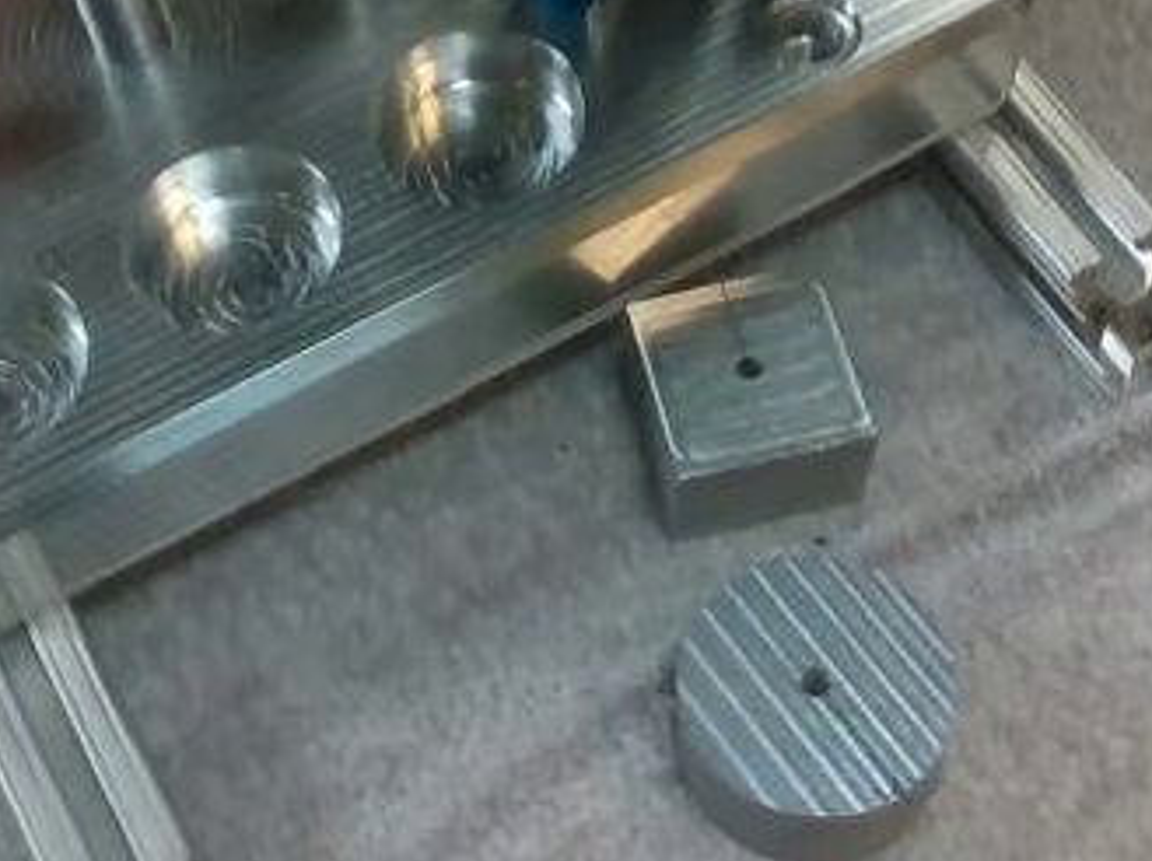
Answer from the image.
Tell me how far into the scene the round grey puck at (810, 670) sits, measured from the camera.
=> Roughly 37.7 cm.
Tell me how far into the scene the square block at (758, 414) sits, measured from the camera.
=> Roughly 40.2 cm.
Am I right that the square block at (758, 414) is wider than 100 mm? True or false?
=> False.
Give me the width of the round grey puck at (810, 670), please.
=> Roughly 5.0 cm.
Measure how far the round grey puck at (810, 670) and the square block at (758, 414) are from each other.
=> Roughly 5.1 cm.
